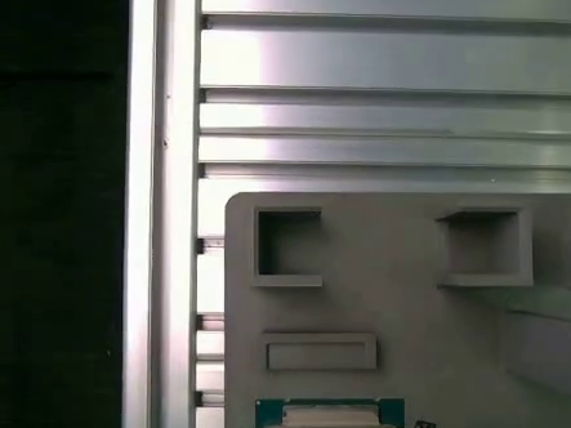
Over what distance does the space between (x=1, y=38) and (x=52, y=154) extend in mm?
278

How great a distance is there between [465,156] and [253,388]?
0.166 m

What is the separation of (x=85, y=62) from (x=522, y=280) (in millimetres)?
1129

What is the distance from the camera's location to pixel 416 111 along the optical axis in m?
0.277

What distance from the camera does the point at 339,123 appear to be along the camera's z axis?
276 millimetres

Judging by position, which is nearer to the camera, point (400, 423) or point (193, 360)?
point (400, 423)

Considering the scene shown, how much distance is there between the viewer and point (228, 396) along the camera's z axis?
10.02 inches

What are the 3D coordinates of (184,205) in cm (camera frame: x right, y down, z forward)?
(-5.3, -0.4, 27.1)

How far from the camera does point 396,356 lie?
0.256 m

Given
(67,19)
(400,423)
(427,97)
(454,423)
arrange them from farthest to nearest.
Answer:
(67,19), (427,97), (454,423), (400,423)

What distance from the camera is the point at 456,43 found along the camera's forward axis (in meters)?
0.280

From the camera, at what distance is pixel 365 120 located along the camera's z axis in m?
0.276

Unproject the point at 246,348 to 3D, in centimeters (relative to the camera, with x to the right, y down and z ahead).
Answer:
(-2.0, 6.9, 25.7)

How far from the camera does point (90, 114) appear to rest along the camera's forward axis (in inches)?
44.84

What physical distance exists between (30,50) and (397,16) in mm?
1094

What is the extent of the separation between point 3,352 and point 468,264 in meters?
1.122

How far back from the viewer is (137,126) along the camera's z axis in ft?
0.901

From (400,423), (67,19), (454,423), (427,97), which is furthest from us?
(67,19)

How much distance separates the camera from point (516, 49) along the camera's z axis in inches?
10.98

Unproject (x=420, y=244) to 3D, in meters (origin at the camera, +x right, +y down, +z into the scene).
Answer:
(0.070, 0.016, 0.262)

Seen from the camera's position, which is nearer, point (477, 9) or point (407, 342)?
point (407, 342)

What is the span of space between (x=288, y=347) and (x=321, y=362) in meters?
0.018

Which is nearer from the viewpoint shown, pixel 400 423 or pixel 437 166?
pixel 400 423
